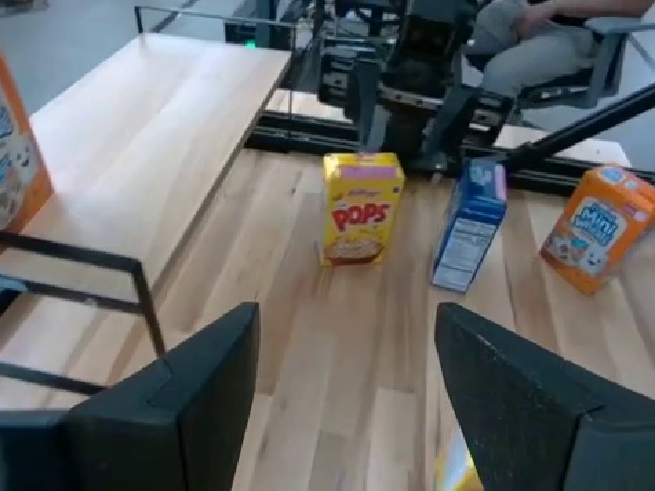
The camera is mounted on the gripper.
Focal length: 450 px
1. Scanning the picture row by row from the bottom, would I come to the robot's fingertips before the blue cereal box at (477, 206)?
yes
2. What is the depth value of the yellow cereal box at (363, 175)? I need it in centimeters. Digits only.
42.1
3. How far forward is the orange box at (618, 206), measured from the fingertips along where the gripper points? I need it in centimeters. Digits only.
32.8
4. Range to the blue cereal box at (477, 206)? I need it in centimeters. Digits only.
40.7
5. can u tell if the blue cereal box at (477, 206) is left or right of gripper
right
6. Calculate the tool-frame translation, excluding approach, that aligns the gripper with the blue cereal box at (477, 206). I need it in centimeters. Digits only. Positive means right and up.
(13.9, -4.9)
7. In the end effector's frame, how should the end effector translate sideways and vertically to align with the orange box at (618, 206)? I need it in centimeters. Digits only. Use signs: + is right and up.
(29.0, -5.6)
